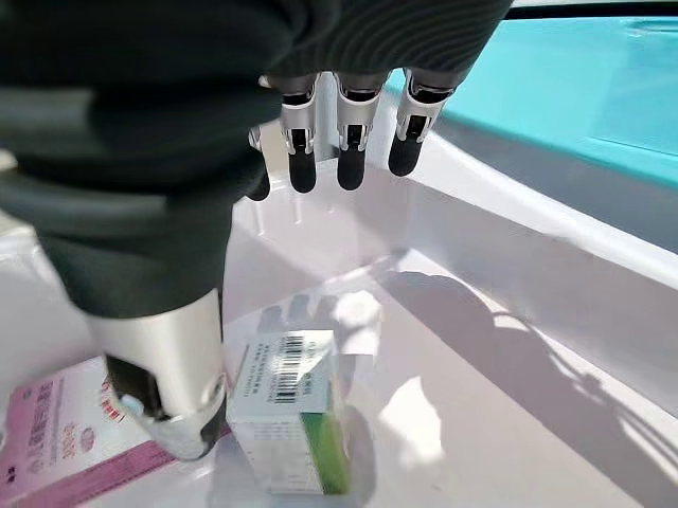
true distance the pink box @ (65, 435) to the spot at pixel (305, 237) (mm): 163
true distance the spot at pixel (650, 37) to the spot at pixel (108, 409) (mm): 242
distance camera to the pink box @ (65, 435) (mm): 144
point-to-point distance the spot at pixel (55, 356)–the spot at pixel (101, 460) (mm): 83
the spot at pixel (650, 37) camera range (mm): 87
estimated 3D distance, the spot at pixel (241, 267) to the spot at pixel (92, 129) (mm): 186
